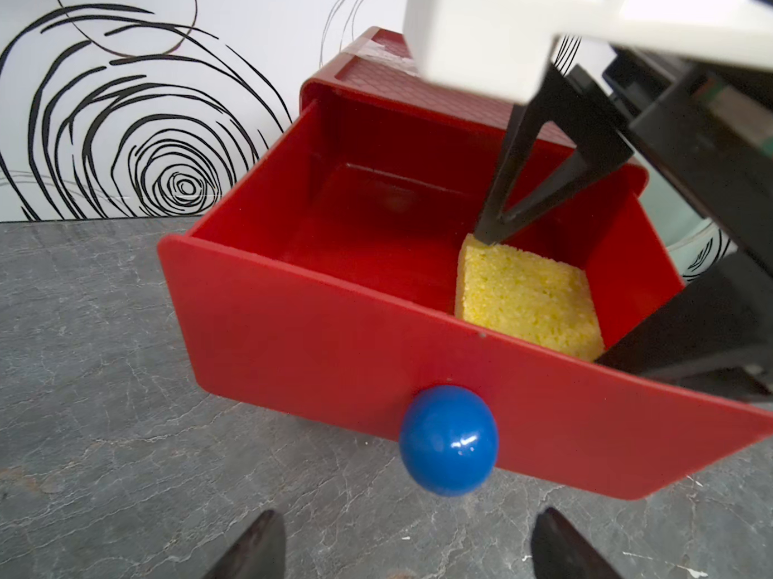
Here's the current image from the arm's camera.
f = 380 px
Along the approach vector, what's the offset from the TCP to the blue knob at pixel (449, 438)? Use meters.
0.011 m.
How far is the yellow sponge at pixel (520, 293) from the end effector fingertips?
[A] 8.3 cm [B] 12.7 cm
B
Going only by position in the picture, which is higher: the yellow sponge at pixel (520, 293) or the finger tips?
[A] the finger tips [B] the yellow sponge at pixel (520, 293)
B
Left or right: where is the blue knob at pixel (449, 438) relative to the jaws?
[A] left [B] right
B
